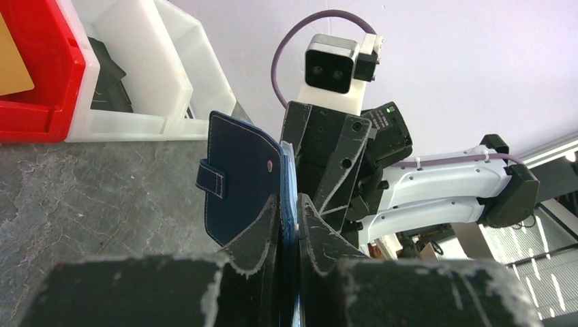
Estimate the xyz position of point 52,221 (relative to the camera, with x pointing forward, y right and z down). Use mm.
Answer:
(226, -187, 44)

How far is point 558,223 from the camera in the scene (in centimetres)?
409.1

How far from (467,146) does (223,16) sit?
64.8cm

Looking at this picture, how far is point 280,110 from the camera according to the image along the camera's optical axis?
2.343 ft

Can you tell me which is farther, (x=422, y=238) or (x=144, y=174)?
(x=422, y=238)

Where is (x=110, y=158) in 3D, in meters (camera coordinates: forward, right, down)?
(0.298, -0.187, -0.006)

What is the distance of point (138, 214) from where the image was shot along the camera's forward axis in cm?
29.9

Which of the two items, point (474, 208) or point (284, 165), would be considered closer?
point (284, 165)

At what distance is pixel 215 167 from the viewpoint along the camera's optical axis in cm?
20.5

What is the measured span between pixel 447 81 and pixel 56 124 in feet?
2.29

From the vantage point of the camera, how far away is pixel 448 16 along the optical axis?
0.59m

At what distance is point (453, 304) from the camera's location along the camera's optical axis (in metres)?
0.03

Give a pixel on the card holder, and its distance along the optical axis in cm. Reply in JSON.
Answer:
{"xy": [239, 177], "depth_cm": 18.8}

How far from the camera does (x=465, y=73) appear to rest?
64.6 centimetres

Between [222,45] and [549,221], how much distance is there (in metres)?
5.29

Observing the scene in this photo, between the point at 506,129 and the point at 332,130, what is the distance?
0.66 meters

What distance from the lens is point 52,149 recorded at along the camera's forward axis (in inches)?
9.87

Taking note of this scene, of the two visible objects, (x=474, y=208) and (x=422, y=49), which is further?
(x=422, y=49)
